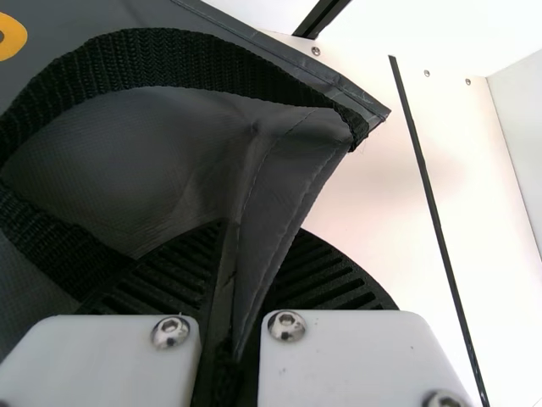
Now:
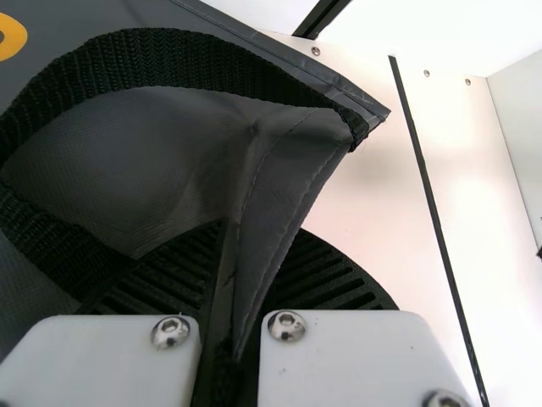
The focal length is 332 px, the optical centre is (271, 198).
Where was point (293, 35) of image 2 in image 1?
[293, 34]
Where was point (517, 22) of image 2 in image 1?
[517, 22]
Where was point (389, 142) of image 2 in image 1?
[389, 142]
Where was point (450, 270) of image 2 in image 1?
[450, 269]
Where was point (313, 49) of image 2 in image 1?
[313, 49]
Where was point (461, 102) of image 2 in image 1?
[461, 102]
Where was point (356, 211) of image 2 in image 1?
[356, 211]
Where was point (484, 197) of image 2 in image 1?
[484, 197]
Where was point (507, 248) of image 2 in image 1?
[507, 249]
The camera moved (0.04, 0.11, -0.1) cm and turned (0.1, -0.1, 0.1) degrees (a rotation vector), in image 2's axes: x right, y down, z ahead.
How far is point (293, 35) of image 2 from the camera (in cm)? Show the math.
In image 1: (293, 34)
Lens distortion: small
Without the rotation = (293, 34) rotated by (-0.1, 0.1, -0.1) degrees = (293, 35)
Parallax in x = 293 - 293 = 0 px, too small to triangulate
Estimated depth ~ 45.2 cm
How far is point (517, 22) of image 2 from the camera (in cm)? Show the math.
In image 1: (517, 22)
Lens distortion: small
Without the rotation = (517, 22) rotated by (-0.1, 0.1, -0.1) degrees = (517, 22)
Parallax in x = 517 - 517 = 0 px, too small to triangulate
Estimated depth ~ 52.5 cm
